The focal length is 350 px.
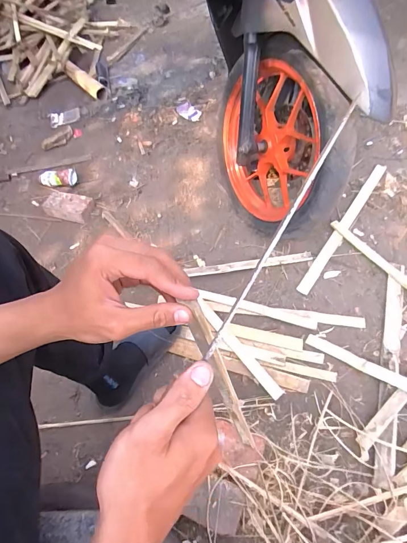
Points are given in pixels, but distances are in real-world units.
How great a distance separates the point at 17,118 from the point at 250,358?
1422 millimetres

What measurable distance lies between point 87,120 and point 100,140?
165mm

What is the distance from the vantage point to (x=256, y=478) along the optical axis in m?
0.668

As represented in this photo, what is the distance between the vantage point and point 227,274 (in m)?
0.961

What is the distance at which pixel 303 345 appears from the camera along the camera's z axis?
2.738ft

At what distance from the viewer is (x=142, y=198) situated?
1.194 m

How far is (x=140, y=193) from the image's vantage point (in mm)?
1200

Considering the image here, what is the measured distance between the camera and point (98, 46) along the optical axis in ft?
5.703

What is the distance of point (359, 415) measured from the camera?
2.435 feet

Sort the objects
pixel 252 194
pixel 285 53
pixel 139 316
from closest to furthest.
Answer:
pixel 139 316 < pixel 285 53 < pixel 252 194

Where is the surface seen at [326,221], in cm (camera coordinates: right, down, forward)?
(36.5, -14.7, 103.3)

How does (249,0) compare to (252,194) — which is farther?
(252,194)

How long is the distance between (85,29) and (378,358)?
206.1 cm

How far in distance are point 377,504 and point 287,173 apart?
29.45 inches

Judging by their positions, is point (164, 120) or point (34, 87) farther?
point (34, 87)

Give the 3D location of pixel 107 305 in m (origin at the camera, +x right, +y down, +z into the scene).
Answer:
(-0.078, 0.028, 0.283)

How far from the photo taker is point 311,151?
900mm

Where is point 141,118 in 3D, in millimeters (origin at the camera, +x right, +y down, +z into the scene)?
(-245, -603, 1371)

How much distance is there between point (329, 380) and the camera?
78.9cm

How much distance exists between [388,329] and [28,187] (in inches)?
49.10

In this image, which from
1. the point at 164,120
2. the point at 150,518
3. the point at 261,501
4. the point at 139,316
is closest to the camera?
the point at 150,518

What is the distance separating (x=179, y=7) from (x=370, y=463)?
103.00 inches

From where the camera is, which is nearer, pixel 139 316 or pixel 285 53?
pixel 139 316
